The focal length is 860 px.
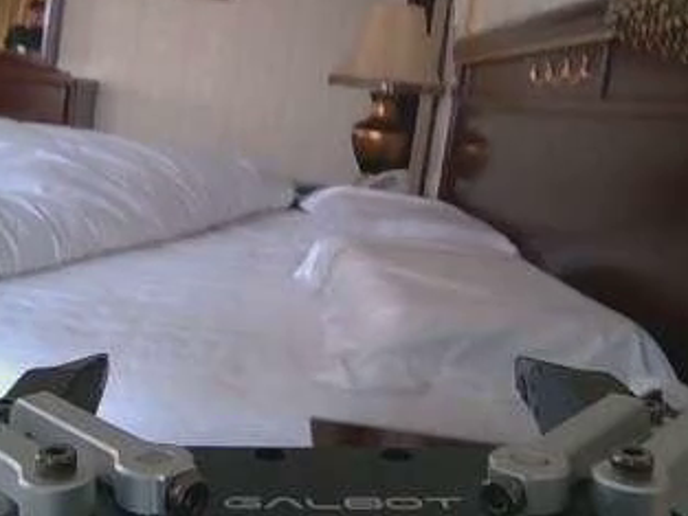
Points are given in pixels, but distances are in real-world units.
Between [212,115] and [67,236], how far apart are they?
10.167 feet

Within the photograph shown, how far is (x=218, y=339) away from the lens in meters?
1.203

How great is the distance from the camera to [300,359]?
1150 millimetres

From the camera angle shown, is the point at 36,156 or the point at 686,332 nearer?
the point at 686,332

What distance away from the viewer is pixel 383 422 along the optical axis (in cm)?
99.2

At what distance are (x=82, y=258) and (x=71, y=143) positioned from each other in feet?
0.808

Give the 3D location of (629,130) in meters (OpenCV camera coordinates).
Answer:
(0.481, -0.219, 1.489)

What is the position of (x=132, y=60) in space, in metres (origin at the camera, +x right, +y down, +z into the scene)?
(-1.117, -1.044, 4.395)

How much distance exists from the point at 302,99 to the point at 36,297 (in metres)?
3.371

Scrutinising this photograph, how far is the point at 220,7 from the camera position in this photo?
4386 mm

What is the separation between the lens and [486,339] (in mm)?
1097

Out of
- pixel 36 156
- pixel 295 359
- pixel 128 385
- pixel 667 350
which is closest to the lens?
pixel 128 385

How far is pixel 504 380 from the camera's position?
1089 millimetres

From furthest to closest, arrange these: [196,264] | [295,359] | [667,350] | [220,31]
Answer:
1. [220,31]
2. [196,264]
3. [667,350]
4. [295,359]

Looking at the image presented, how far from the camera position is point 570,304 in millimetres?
1233

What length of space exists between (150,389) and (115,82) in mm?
3711

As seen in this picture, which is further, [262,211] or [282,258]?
[262,211]

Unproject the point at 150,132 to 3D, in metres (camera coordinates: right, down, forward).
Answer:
(-1.026, -0.662, 4.443)

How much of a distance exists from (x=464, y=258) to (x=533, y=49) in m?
0.731

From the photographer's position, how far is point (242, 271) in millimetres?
1695

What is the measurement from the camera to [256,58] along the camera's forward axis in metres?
4.449

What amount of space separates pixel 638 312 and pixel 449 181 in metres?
1.425

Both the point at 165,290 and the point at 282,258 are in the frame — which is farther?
the point at 282,258
